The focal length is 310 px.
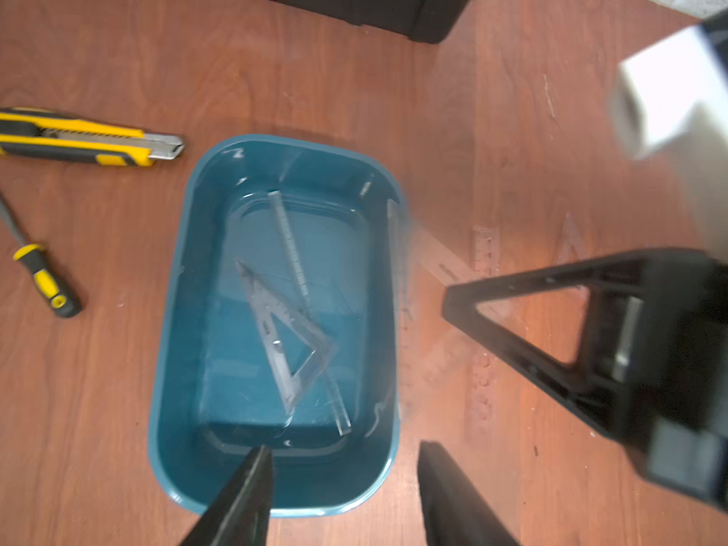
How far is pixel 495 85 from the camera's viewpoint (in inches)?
14.65

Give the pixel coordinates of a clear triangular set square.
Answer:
(291,340)

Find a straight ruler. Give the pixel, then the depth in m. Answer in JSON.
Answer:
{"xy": [291, 245], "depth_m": 0.284}

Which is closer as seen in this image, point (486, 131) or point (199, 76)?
point (199, 76)

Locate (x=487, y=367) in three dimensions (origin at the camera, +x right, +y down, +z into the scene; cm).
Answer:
(12.4, 9.0, 31.4)

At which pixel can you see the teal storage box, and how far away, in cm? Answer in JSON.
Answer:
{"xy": [174, 331], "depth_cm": 20.1}

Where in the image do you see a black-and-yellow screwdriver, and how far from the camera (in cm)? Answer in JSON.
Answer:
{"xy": [43, 278], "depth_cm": 22.5}

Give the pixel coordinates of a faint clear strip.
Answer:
(483, 387)

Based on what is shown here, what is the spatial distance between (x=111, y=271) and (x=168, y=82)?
0.574 ft

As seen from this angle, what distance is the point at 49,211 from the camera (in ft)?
0.807

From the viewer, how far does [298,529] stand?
0.834ft

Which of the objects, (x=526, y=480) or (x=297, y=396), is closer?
(x=297, y=396)

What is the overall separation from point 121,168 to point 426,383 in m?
0.336

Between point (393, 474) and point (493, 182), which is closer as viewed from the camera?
point (393, 474)

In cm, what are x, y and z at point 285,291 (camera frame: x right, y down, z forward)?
(-7.3, 1.7, 27.7)

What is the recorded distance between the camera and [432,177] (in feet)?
1.095

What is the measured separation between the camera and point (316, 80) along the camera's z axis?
12.64 inches

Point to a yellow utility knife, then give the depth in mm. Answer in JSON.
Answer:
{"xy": [60, 139], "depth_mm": 242}

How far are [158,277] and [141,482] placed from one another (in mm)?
156

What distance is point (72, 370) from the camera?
0.234 m

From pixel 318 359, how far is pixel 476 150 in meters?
0.274

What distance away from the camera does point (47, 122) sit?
23.9cm

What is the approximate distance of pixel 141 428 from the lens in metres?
0.240
